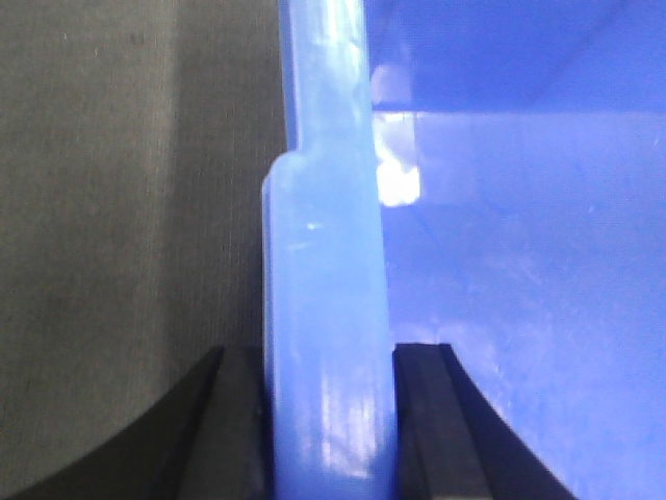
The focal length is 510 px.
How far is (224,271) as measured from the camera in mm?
293

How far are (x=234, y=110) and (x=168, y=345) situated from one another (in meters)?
0.149

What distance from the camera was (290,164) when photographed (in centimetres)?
9.6

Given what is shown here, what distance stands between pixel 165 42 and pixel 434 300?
0.235 meters

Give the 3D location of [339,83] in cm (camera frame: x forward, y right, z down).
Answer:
(10.3, 0.4, -2.9)

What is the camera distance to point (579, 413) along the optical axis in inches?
10.52

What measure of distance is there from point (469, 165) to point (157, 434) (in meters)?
0.252

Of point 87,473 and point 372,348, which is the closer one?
point 87,473

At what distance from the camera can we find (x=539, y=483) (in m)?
0.068

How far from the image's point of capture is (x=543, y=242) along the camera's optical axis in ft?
0.949

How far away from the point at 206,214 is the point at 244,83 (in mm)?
92

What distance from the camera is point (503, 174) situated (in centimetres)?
29.5

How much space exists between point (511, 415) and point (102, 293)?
22.6 centimetres

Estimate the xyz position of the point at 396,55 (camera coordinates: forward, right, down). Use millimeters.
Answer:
(239, 35, -79)

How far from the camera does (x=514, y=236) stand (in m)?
0.287

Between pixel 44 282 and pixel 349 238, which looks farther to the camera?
pixel 44 282

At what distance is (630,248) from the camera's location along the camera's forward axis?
0.293m

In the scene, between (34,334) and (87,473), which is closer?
(87,473)

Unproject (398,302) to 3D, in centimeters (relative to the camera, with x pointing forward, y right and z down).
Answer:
(26.8, 4.0, 3.9)

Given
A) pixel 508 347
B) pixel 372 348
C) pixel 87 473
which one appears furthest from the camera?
pixel 508 347

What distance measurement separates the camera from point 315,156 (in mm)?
97

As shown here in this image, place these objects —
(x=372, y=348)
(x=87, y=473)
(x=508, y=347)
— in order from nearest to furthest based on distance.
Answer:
(x=87, y=473)
(x=372, y=348)
(x=508, y=347)
